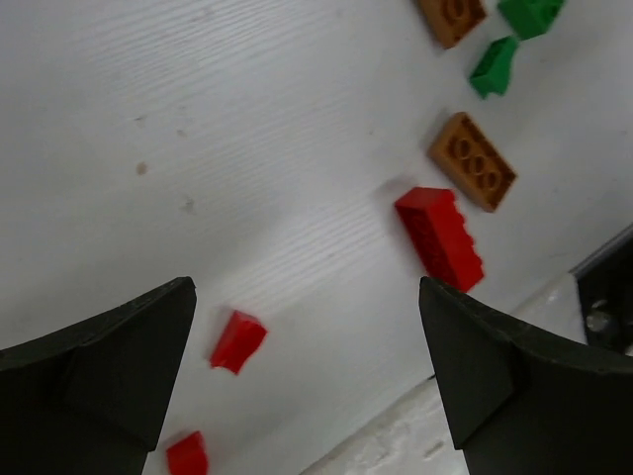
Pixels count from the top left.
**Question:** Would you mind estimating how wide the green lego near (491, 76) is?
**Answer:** 2.1 centimeters

